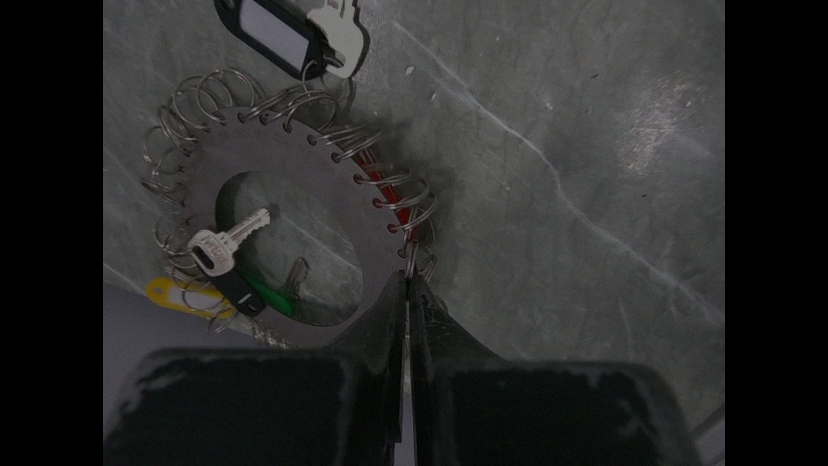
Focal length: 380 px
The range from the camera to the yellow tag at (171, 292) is 9 in.
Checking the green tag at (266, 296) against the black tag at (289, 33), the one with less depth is the black tag.
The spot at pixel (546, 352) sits 8 in from the camera.
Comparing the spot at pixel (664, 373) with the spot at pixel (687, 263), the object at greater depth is the spot at pixel (664, 373).
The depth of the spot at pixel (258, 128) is 6 in.
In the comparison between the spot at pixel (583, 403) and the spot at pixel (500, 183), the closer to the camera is the spot at pixel (583, 403).
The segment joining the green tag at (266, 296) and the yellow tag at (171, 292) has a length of 3 in.
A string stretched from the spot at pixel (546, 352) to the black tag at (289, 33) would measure 7 in.
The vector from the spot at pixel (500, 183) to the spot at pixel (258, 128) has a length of 4 in.
